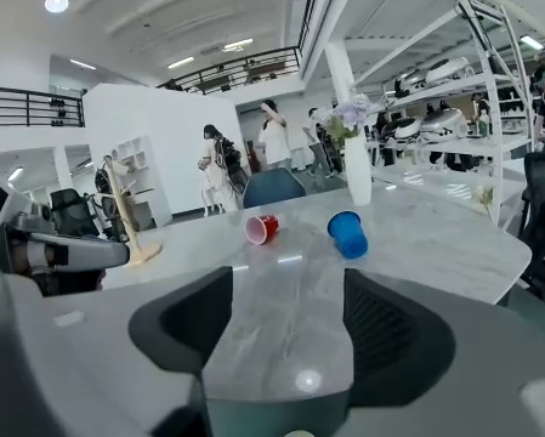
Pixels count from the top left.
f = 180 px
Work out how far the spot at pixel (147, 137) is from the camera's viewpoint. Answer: approximately 10.8 feet
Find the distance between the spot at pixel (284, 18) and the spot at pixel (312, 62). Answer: approximately 10.3 feet
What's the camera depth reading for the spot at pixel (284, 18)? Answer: approximately 11.8 feet
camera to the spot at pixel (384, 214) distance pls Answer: approximately 1.5 feet
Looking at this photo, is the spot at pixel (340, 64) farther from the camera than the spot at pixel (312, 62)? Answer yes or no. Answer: no
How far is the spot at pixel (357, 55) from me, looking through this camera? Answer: approximately 8.2 feet
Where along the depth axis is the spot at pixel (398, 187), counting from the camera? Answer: approximately 1.9 feet
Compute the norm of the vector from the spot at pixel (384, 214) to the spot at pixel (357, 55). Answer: approximately 13.2 feet
